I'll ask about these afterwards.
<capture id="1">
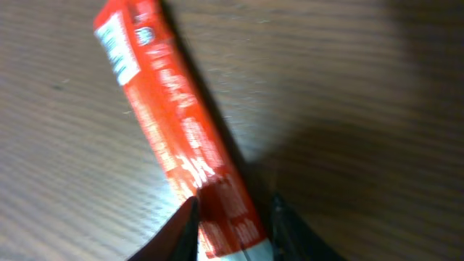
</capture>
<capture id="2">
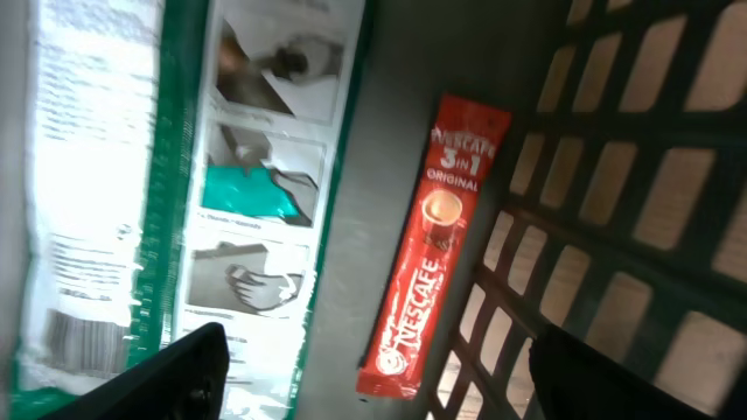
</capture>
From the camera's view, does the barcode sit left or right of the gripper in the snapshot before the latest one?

left

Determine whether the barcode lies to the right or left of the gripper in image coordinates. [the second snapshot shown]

left

